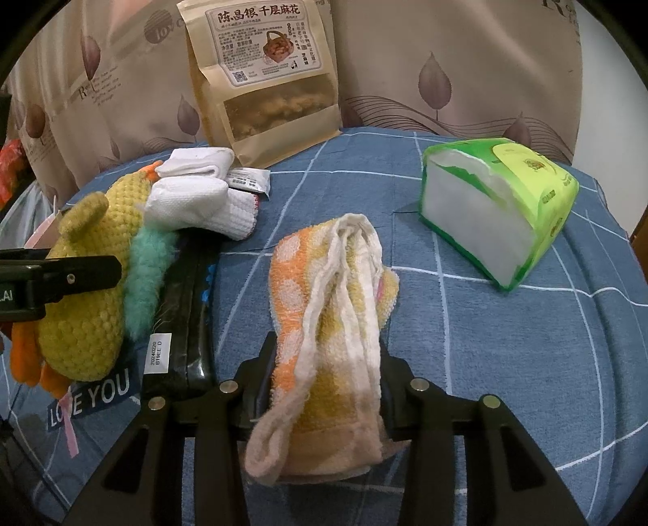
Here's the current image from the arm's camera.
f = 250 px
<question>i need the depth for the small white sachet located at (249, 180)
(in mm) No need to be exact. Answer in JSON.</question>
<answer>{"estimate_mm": 222}</answer>
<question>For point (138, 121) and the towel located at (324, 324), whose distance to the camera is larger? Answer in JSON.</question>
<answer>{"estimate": "point (138, 121)"}</answer>
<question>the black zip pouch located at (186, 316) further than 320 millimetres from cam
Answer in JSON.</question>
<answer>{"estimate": false}</answer>
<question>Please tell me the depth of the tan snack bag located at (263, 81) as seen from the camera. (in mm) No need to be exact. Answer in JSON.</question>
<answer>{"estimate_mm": 212}</answer>
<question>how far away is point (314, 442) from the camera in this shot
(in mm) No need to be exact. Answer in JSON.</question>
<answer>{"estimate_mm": 70}</answer>
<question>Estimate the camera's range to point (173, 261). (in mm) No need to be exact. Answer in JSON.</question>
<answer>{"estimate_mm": 160}</answer>
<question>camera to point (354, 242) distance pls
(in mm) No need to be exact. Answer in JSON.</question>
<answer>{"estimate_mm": 119}</answer>
